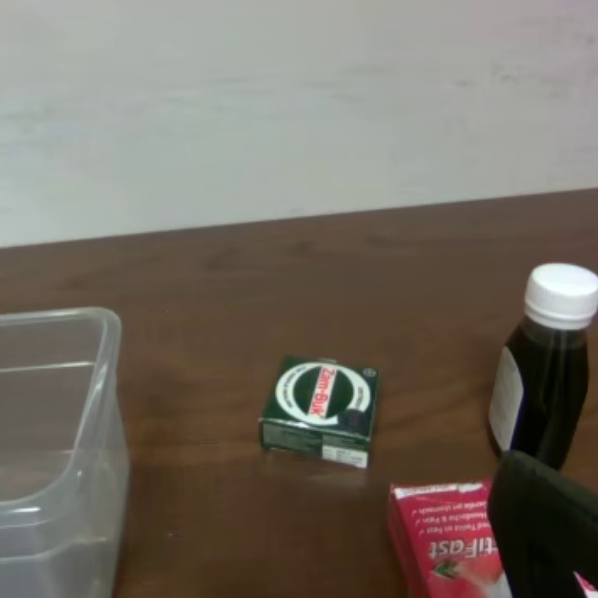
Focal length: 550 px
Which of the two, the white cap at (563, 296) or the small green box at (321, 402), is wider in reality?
the small green box

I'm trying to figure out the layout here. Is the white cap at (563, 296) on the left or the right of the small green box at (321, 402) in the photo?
right

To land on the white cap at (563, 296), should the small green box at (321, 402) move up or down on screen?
up

